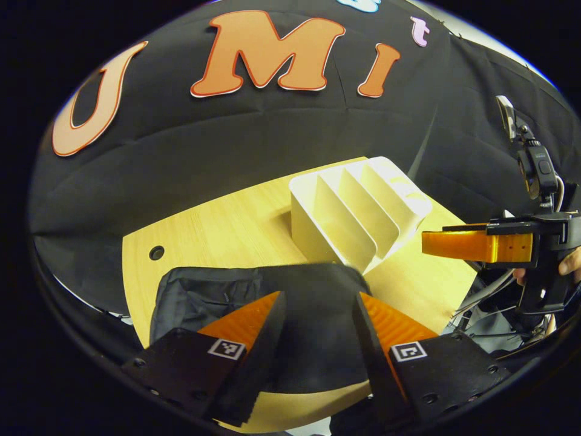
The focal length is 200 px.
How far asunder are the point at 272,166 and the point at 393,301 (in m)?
0.597

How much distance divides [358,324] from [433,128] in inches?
47.64

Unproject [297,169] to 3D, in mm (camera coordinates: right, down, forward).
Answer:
(23, -212, 720)

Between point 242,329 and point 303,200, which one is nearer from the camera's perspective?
point 242,329

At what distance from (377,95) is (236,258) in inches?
31.13

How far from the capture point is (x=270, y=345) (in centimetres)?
7.7

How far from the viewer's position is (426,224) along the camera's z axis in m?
0.527

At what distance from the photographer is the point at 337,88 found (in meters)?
0.459

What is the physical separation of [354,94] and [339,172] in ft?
1.179

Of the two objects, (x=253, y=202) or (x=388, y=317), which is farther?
(x=253, y=202)

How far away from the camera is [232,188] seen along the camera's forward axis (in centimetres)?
64.4

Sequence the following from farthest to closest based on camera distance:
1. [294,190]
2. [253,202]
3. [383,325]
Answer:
1. [253,202]
2. [294,190]
3. [383,325]

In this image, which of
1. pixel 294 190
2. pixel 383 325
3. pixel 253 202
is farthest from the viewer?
pixel 253 202

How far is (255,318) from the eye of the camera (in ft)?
0.309

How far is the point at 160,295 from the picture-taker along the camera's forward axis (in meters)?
0.317

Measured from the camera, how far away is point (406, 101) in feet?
1.981

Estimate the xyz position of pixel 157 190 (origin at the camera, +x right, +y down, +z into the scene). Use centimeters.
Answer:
(-40.5, -9.4, 47.6)

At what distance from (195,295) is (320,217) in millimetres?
368

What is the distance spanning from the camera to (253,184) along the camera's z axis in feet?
2.234

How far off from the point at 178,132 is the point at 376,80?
0.652 meters

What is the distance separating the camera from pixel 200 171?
52.0cm

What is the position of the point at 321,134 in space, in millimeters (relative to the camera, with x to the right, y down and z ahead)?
(98, -334, 612)

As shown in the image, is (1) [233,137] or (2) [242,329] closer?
(2) [242,329]
